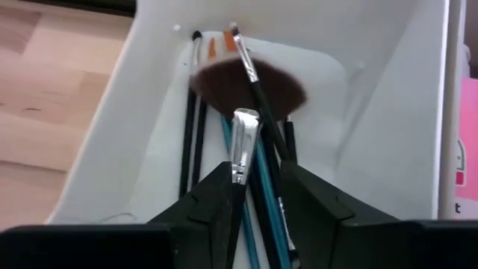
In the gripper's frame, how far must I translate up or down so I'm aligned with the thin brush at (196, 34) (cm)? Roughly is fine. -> 6 centimeters up.
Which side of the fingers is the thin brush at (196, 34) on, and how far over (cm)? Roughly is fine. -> 4 centimeters to the left.
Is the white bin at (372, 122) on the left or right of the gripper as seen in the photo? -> Right.
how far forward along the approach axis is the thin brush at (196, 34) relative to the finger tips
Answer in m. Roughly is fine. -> About 0.10 meters.
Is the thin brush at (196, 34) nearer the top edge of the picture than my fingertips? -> Yes.
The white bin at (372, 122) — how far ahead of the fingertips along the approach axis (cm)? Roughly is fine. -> About 3 centimeters.
